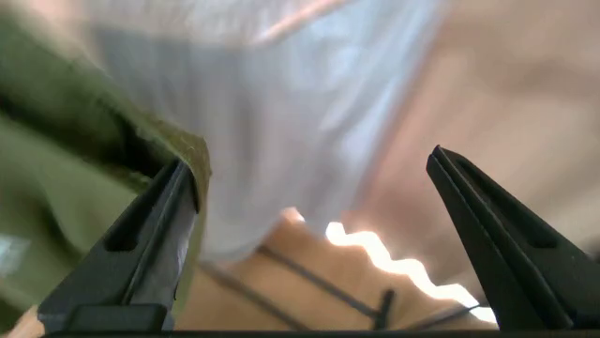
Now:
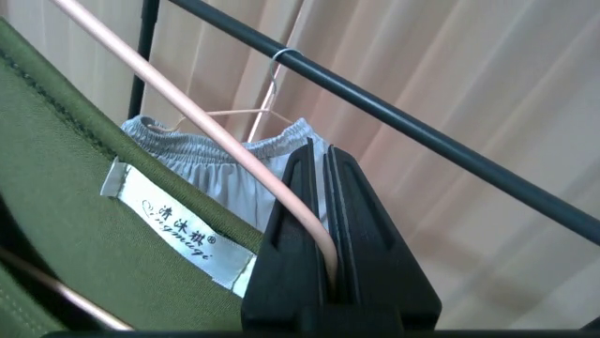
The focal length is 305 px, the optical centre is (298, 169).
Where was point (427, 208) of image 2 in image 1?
[547, 16]
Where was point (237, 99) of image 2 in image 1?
out of view
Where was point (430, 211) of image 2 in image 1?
[553, 19]
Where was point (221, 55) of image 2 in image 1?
out of view
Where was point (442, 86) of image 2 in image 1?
out of view
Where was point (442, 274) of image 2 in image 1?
[555, 109]
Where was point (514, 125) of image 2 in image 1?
out of view
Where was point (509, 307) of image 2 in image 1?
out of view
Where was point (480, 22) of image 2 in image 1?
out of view
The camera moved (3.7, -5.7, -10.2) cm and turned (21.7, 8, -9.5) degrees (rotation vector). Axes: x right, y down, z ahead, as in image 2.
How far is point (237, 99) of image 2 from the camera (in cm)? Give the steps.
In image 1: out of view, so can't triangulate
Depth by eye ≈ 65.0 cm
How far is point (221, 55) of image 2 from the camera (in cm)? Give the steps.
In image 1: out of view, so can't triangulate
Depth by eye ≈ 60.3 cm
